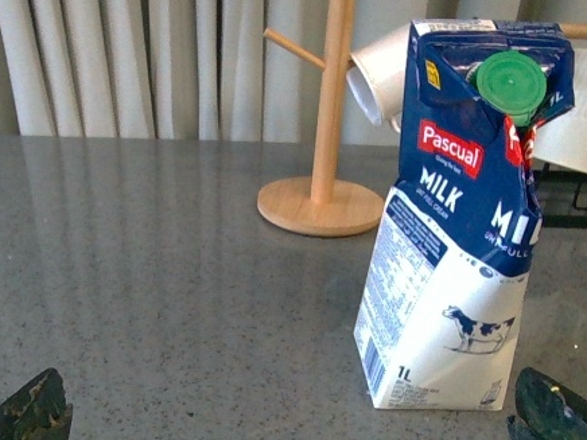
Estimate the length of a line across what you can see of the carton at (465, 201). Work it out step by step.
Physical size: about 20.0 cm
Edge pixels: (428, 408), (499, 22)
Apparent size = sqrt((499 - 428)^2 + (408 - 22)^2) = 392 px
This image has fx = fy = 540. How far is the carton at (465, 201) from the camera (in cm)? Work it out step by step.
Depth = focal length * physical size / apparent size = 540 * 20.0 / 392 = 27.6 cm
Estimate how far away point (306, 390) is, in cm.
31.7
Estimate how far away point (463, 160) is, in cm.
24.8
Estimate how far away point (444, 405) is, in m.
0.30
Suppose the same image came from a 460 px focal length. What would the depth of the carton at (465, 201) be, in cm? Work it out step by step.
Depth = focal length * physical size / apparent size = 460 * 20.0 / 392 = 23.5 cm
